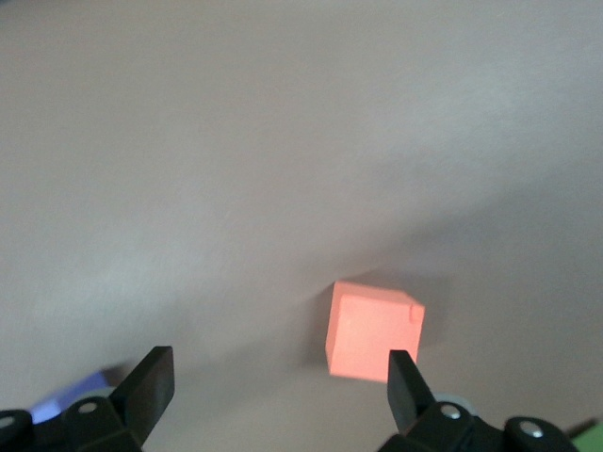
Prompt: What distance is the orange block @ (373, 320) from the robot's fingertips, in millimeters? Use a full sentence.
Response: The orange block @ (373, 320) is located 120 mm from the end effector's fingertips.

